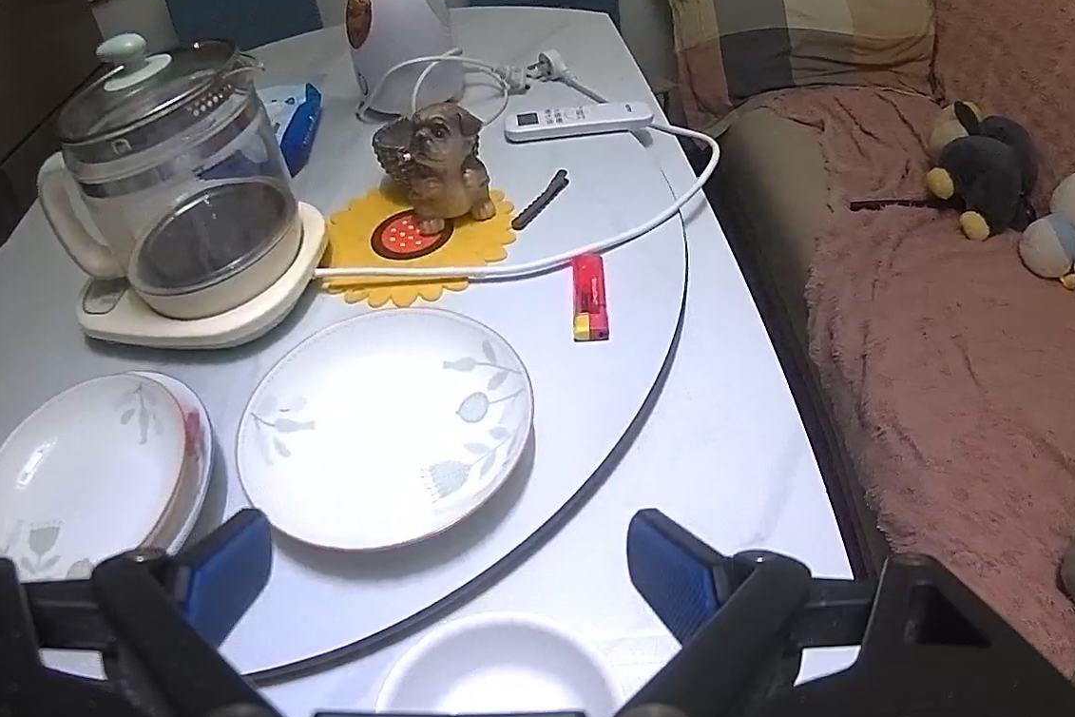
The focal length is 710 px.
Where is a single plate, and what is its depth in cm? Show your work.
Location: (388, 444)
Endpoints: (244, 482), (528, 376)
Size in pixels = √((528 − 244)² + (482 − 376)²) = 303 px
Actual size ≈ 18.7 cm
Distance from the camera = focal length × actual size ÷ size in pixels = 710 × 18.7 ÷ 303 = 43.8 cm
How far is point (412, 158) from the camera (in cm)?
55.3
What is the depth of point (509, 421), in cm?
42.6
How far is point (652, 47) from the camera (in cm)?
167.9
